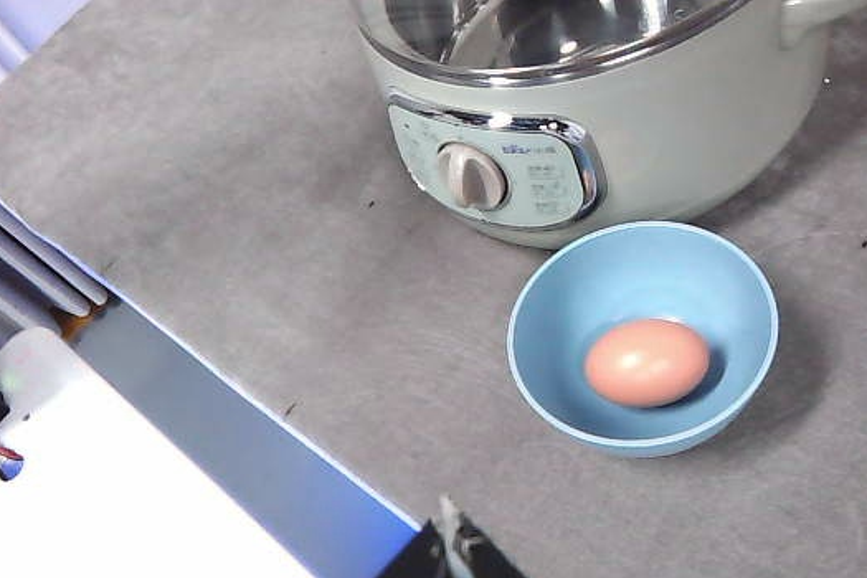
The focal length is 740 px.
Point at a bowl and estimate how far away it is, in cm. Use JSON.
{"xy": [644, 270], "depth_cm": 38.2}
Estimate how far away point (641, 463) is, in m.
0.370
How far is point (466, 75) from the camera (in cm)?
33.0
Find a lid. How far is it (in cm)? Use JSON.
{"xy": [461, 40], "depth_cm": 43.8}
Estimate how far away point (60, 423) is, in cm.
49.6
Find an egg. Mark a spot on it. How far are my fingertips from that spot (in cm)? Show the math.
Where the fingertips would meet: pixel (450, 536), depth ≈ 13.4 cm
Egg: pixel (648, 362), depth ≈ 35.5 cm
Forward = object depth - fingertip depth = 35.5 - 13.4 = 22.1 cm
Right of the fingertips ≈ 9.4 cm
Down from the fingertips ≈ -4.0 cm
Distance = sqrt(forward^2 + right^2 + down^2) = sqrt(22.1^2 + 9.4^2 + (-4.0)^2) = 24.3 cm
